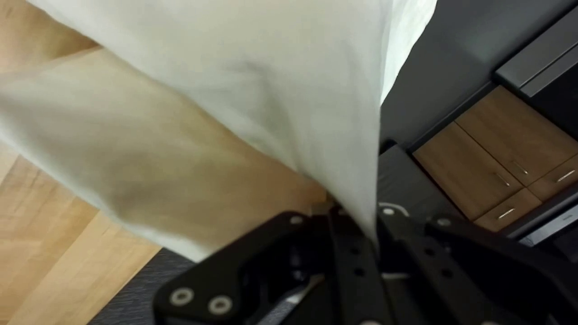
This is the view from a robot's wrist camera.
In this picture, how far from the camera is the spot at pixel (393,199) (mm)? 2010 millimeters
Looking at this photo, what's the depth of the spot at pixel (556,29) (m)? 1.855 meters
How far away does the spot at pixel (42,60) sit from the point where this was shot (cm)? 20.2 centimeters
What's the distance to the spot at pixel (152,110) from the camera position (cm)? 19.7 centimeters
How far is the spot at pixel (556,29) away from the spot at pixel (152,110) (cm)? 239.9 centimeters
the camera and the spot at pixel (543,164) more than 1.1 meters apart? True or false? True
